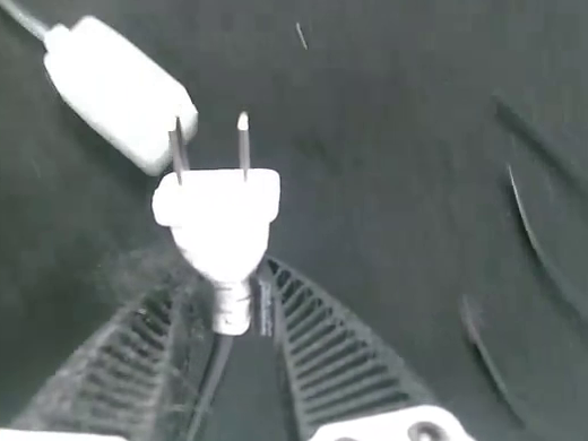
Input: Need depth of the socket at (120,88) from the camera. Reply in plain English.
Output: In camera coordinates, the socket at (120,88) has a depth of 187 mm.
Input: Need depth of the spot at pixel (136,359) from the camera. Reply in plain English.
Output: In camera coordinates, the spot at pixel (136,359) has a depth of 92 mm.
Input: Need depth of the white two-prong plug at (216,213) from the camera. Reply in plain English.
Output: In camera coordinates, the white two-prong plug at (216,213) has a depth of 106 mm.
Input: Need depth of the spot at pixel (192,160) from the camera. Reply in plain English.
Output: In camera coordinates, the spot at pixel (192,160) has a depth of 211 mm.
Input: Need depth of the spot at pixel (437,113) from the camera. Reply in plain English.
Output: In camera coordinates, the spot at pixel (437,113) has a depth of 248 mm.
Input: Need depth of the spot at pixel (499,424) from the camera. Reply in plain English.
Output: In camera coordinates, the spot at pixel (499,424) has a depth of 238 mm.
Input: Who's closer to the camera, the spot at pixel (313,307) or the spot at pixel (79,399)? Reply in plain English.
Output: The spot at pixel (313,307) and the spot at pixel (79,399) differ in depth, and the closer of them is the spot at pixel (79,399).
